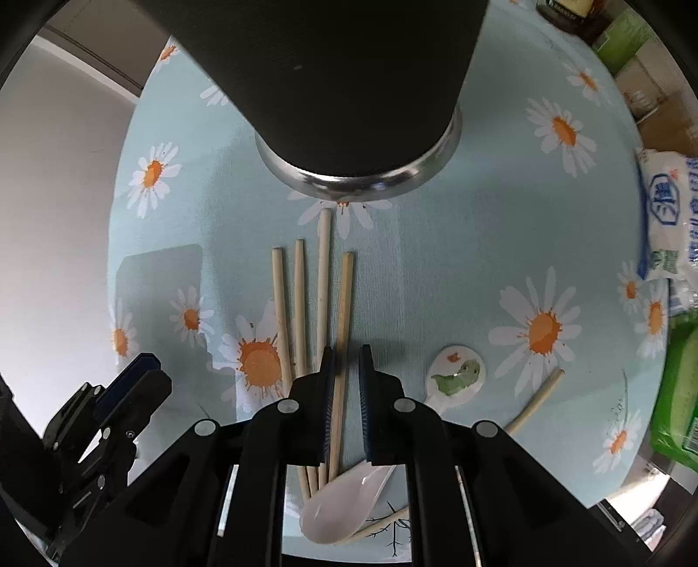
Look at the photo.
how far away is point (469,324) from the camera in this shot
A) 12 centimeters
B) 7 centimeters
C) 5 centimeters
A)

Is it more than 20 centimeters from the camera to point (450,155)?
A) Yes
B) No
B)

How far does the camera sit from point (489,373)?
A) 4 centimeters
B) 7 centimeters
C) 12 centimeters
C)

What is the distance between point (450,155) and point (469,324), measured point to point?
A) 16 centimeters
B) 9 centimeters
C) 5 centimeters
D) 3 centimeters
B)

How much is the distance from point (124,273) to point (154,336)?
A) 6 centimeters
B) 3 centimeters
A)

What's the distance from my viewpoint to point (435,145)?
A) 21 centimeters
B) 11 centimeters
B)

